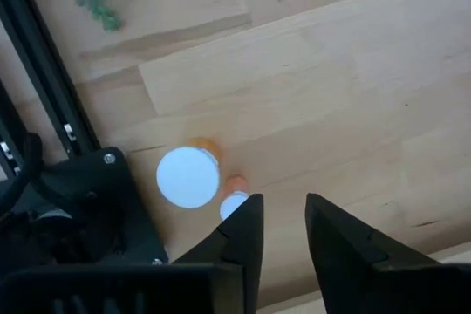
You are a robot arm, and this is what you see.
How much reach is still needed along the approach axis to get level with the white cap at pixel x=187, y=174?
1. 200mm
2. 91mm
2
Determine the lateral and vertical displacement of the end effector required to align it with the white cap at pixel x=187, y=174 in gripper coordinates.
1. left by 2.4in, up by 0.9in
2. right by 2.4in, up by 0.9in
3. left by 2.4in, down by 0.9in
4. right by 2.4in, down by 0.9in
3
